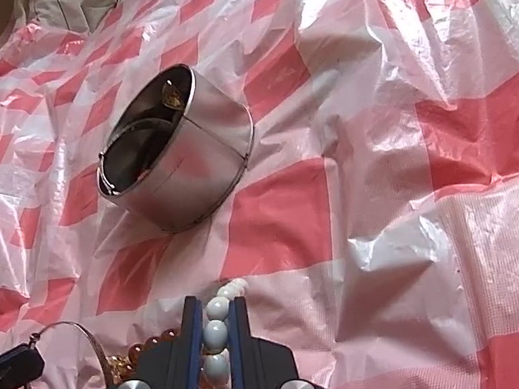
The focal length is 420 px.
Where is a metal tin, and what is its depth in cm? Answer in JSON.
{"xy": [177, 151], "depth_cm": 21.7}
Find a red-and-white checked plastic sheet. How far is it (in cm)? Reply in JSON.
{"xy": [483, 28], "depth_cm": 14.9}
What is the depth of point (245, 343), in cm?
9.7
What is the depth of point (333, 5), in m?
0.221
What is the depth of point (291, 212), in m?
0.184
